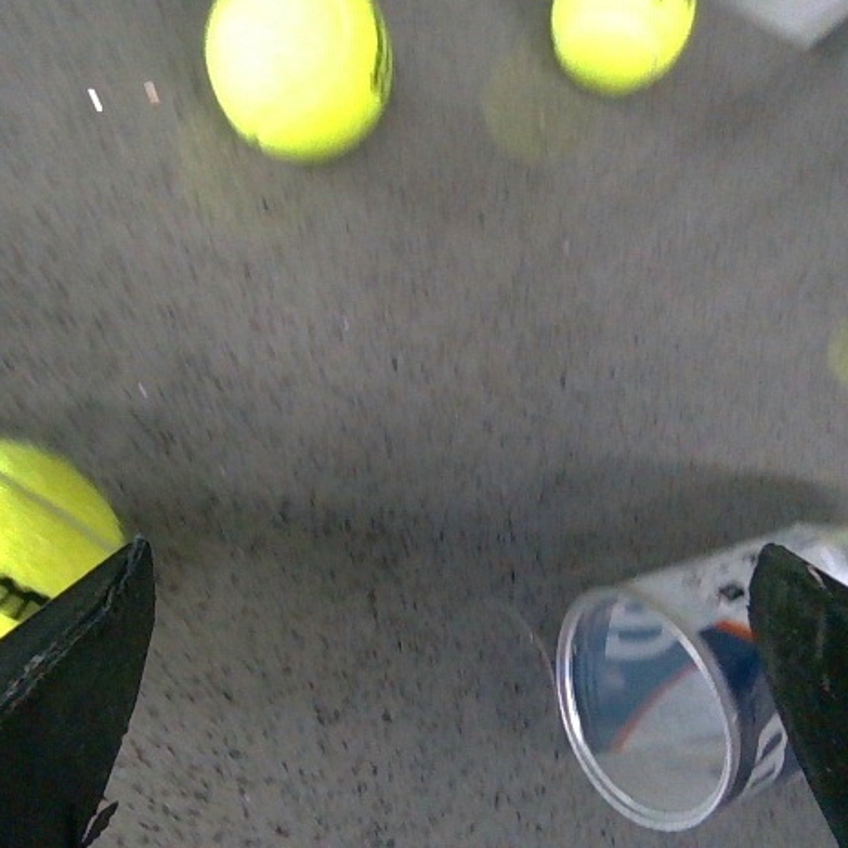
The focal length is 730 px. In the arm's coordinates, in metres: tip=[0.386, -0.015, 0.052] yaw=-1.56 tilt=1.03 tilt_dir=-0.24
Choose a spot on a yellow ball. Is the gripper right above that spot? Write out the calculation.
Yellow ball: at (620, 22)
Spot straight below the gripper: (217, 681)
Gap right in the image ~ 0.143 m
Gap up in the image ~ 0.297 m
Image right, in the arm's axes = (cos(yaw), sin(yaw)) = (cos(-1.56), sin(-1.56)) = (0.011, -1.000)
Image up, in the arm's axes = (-sin(yaw), cos(yaw)) = (1.000, 0.011)
Move = gap right * image right + gap up * image up = 0.143 * (0.011, -1.000) + 0.297 * (1.000, 0.011) = (0.299, -0.140) m
New position = tip + move = (0.386, -0.015) + (0.299, -0.140) = (0.685, -0.155) m
Length of the move = sqrt(0.299**2 + (-0.140)**2) = 0.330 m
Lined up (within 0.02 m)? 0.330 >= 0.02, so no
